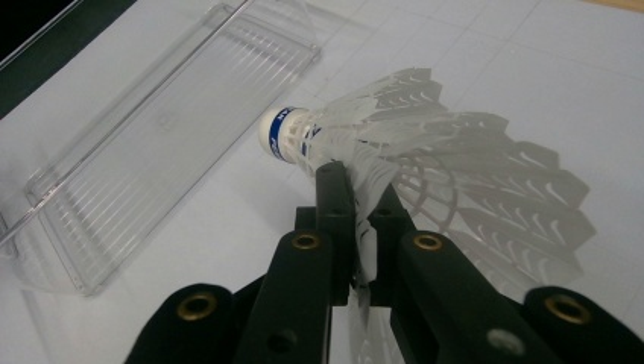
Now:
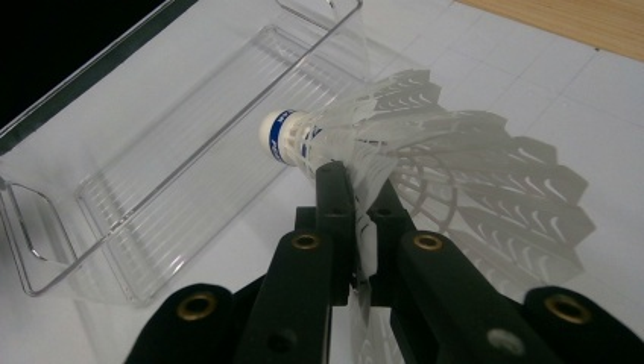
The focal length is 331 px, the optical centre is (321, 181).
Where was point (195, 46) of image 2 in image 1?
[146, 32]
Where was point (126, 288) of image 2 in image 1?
[76, 277]
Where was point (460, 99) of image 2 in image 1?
[408, 56]
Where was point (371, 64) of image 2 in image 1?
[319, 31]
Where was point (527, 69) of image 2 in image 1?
[473, 20]
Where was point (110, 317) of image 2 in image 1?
[60, 309]
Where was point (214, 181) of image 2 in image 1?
[165, 161]
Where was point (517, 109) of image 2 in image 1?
[464, 60]
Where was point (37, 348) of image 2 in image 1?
out of view
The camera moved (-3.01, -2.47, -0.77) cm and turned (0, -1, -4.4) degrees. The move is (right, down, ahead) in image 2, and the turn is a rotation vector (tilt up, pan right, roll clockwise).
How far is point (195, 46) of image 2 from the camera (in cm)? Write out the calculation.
Same point in image 1: (146, 32)
Lens distortion: small
With the camera's turn undone = (146, 32) rotated by (0, 1, 4.4) degrees = (165, 21)
Shift in x = 165 - 195 = -30 px
Pixels from centre = 165 - 321 = -156 px
Depth = (focal length * move right - pixels from centre * move ahead) / shift = (331 * (-3.01) - (-156) * (-0.77)) / (-30) = (-996.31 - 120.12) / (-30) = -1116.43 / (-30) = 37.2 cm
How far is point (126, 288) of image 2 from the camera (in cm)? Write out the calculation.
Same point in image 1: (76, 277)
Lens distortion: small
With the camera's turn undone = (76, 277) rotated by (0, 1, 4.4) degrees = (78, 257)
Shift in x = 78 - 126 = -48 px
Pixels from centre = 78 - 321 = -243 px
Depth = (focal length * move right - pixels from centre * move ahead) / shift = (331 * (-3.01) - (-243) * (-0.77)) / (-48) = (-996.31 - 187.11) / (-48) = -1183.42 / (-48) = 24.7 cm
